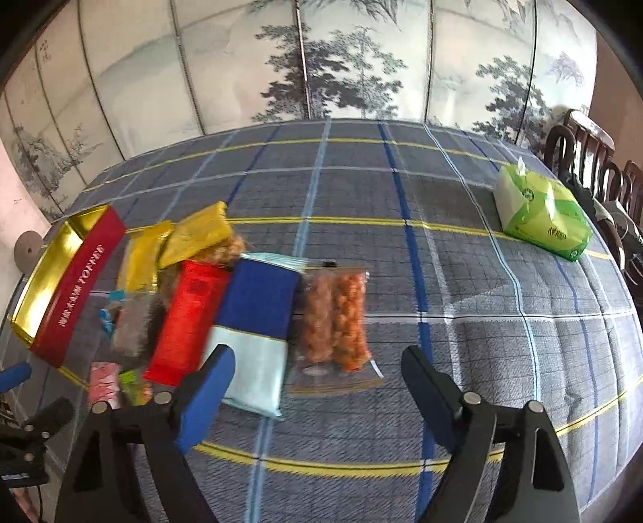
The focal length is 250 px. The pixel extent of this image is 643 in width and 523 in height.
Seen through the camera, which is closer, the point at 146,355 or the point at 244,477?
the point at 244,477

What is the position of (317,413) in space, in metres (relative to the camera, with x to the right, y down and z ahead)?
(0.000, 0.086, 0.142)

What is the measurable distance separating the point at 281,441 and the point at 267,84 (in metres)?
1.036

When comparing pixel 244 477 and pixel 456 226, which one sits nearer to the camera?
pixel 244 477

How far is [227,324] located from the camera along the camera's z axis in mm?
157

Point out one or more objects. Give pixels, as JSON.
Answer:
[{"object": "red rectangular toffee tin", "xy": [76, 281]}]

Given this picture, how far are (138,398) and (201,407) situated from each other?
0.391ft

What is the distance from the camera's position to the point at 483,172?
1.003 feet

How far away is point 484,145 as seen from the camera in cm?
38.0

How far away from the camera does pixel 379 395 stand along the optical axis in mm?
144

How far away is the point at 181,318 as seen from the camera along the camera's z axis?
16.3cm

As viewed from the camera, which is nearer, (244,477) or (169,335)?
(244,477)

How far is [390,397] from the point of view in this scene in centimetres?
14.3

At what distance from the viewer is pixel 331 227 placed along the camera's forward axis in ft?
0.792

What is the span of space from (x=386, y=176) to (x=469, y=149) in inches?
9.55

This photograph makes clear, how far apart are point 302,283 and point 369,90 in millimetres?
925

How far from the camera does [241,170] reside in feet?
1.095

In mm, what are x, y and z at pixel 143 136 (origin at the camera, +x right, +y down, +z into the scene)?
(-841, -688, 830)
